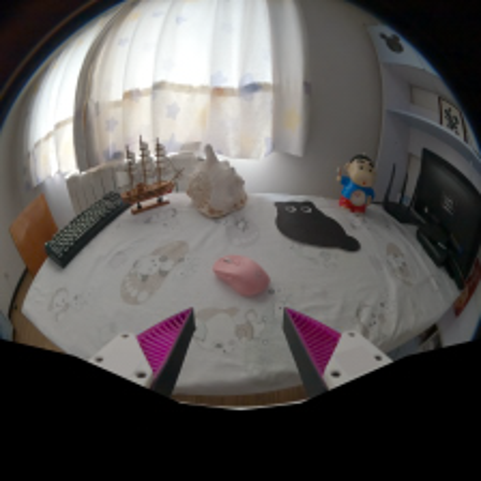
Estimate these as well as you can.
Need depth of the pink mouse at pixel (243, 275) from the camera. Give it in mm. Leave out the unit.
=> 319
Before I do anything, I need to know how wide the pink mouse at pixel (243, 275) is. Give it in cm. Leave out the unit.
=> 6.1
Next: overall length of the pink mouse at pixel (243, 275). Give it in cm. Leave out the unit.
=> 9.6
